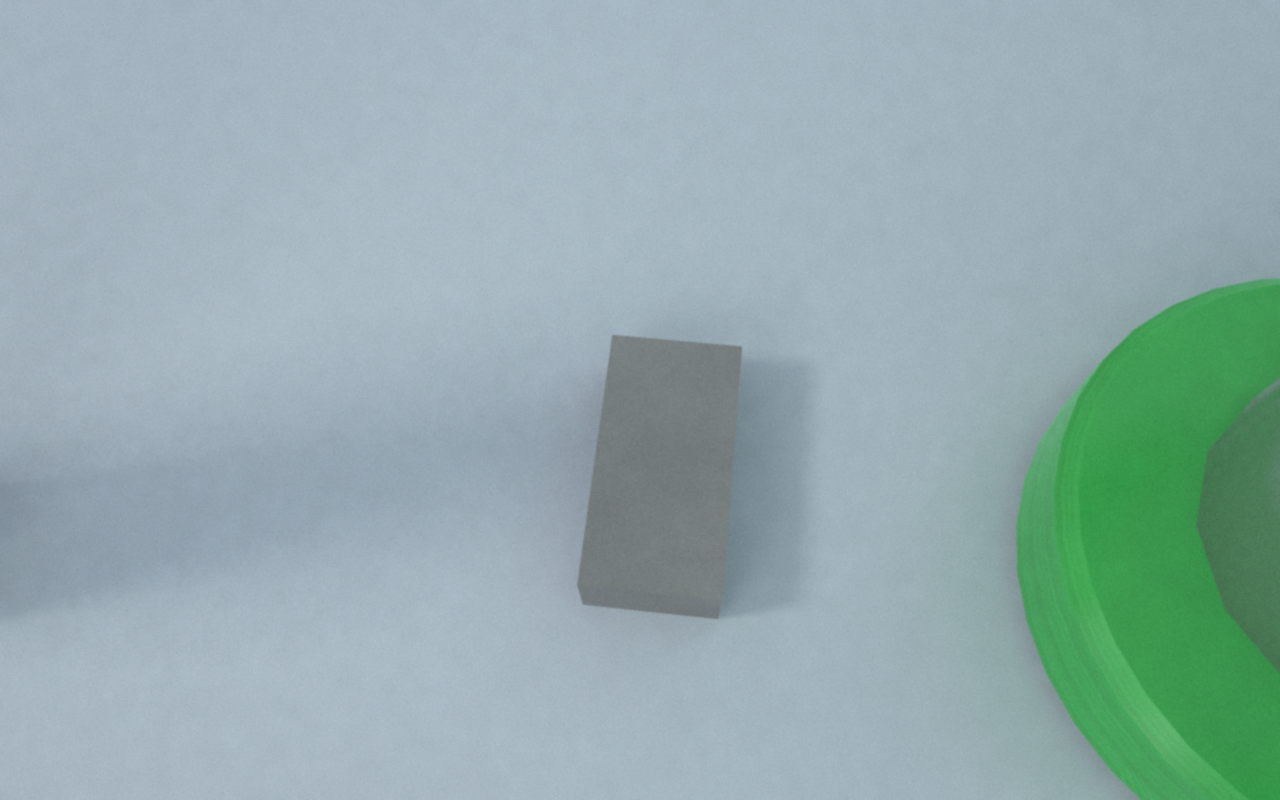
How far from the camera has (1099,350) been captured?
281 millimetres

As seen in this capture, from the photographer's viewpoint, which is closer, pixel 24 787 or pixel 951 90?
pixel 24 787

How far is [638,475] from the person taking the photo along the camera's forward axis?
24.7cm

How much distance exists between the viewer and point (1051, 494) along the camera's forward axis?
233mm

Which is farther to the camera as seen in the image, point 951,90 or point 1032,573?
point 951,90

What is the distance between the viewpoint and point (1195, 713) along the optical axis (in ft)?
0.677

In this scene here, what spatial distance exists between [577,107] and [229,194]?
109 mm

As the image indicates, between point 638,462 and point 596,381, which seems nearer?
point 638,462

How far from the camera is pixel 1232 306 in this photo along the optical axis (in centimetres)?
24.6

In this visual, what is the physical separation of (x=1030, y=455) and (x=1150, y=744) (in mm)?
82

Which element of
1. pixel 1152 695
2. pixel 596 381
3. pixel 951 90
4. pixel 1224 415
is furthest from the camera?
pixel 951 90

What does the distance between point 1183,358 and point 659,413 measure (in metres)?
0.125

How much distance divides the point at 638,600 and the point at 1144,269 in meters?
0.175

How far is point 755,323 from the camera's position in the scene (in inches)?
11.27

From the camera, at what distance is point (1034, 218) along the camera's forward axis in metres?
0.299

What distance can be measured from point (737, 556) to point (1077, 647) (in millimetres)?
81

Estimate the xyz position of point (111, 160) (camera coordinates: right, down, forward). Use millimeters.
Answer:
(-163, -74, 315)

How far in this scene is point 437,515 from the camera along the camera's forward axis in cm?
26.4

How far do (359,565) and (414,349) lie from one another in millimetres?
62

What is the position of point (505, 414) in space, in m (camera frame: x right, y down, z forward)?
(-0.036, 0.004, 0.276)

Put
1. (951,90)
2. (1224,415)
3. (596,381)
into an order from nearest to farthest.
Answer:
(1224,415)
(596,381)
(951,90)

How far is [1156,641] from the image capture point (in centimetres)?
21.3

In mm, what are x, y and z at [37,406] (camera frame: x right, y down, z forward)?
(-166, 2, 280)
